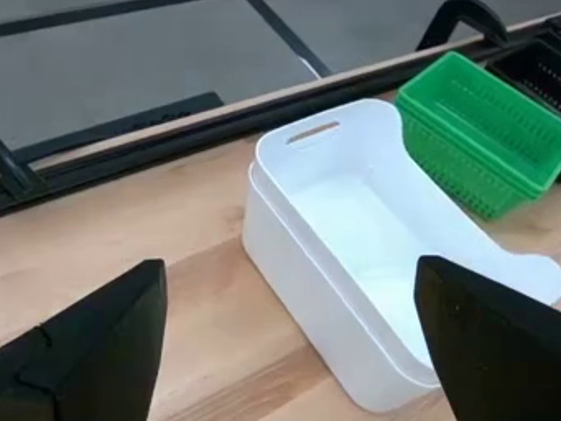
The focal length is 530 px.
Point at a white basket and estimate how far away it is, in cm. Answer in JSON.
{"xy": [352, 214], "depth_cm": 47.8}
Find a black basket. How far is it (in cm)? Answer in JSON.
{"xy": [535, 68], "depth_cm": 63.1}
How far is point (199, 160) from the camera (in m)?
0.49
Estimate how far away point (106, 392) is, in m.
0.07
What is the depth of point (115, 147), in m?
0.46
